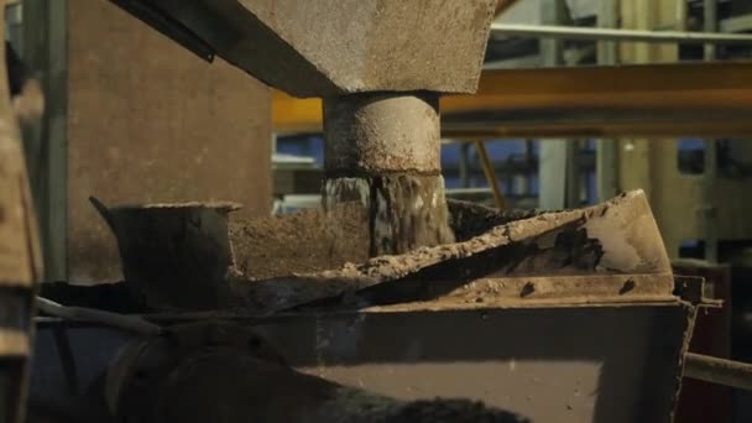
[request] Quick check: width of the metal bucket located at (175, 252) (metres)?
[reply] 0.27
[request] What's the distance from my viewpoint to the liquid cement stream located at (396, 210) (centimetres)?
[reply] 379
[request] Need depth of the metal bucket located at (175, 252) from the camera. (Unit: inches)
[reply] 146
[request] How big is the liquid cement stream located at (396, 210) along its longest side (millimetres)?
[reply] 320
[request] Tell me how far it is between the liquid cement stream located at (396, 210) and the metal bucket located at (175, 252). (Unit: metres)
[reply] 0.54
